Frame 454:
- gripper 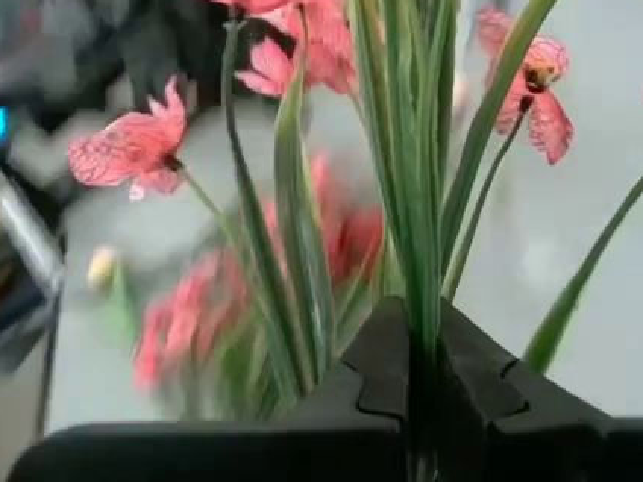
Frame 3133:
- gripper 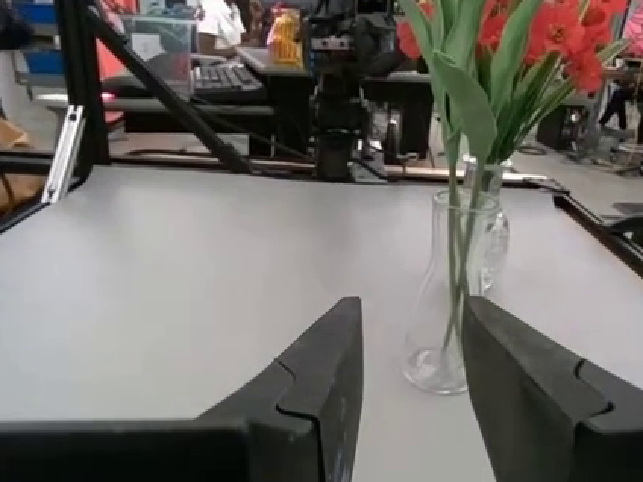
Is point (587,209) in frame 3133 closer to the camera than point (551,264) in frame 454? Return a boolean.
false
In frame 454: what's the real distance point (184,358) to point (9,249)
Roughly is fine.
18 in
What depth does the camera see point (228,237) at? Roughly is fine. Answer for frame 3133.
23 in
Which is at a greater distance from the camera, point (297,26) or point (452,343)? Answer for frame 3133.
point (297,26)
